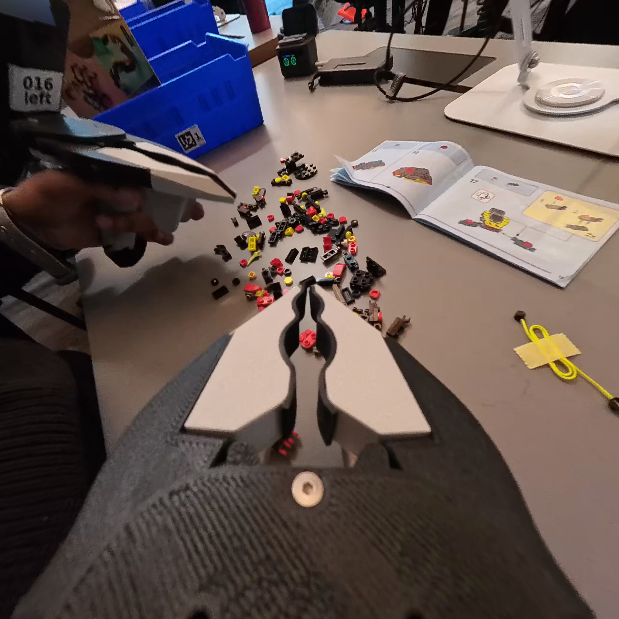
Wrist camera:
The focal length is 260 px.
<question>i need the depth for the surface at (9, 577)</question>
<answer>132 mm</answer>
<question>Need depth of the surface at (507, 420) from the camera.</question>
<answer>159 mm</answer>
<question>How far away does the surface at (234, 91) sit from the point where this was shot?</question>
<answer>410 mm</answer>
<question>Tell me how far into the scene the surface at (408, 388) sits, measured from the camera.</question>
<answer>75 mm</answer>
<question>From where this photo was taken, how far away is the surface at (119, 295)?</question>
<answer>302 mm</answer>
<question>So how far is the surface at (119, 295) from the surface at (408, 388)?</question>
<answer>339 mm</answer>
<question>Who is nearer to the camera, the surface at (227, 33) or the surface at (326, 330)?</question>
<answer>the surface at (326, 330)</answer>
<question>I need the actual distance from the surface at (234, 91) to the surface at (227, 33), not the on-screen one.</question>
<answer>706 mm</answer>
